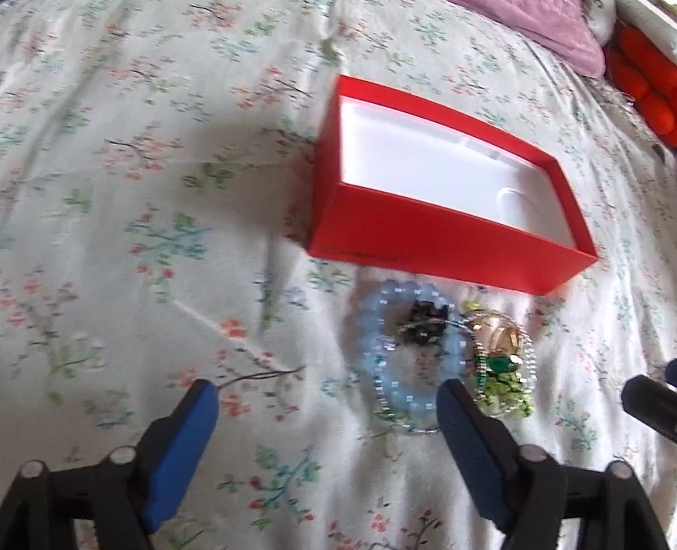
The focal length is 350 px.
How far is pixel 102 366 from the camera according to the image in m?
0.13

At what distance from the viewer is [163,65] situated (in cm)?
21.2

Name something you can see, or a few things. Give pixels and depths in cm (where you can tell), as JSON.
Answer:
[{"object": "pale blue bead bracelet", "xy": [395, 374]}, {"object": "open red box", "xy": [428, 235], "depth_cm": 16.3}]

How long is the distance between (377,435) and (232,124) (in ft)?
0.67

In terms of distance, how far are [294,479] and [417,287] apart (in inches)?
4.70

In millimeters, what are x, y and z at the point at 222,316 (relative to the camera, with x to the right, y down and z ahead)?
(-53, 19, 152)

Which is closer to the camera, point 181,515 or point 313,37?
point 181,515

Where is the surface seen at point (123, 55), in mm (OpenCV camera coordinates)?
(-189, -203, 218)

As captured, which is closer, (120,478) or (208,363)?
(120,478)

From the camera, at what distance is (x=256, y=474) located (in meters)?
0.12

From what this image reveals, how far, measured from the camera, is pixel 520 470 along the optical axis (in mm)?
65

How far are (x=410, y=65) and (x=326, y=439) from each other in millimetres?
327

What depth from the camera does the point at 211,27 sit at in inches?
9.95

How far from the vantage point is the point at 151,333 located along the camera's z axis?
0.14m

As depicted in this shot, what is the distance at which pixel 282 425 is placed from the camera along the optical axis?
5.51 inches

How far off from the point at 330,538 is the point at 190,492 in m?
0.07

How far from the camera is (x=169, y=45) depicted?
22.8 centimetres
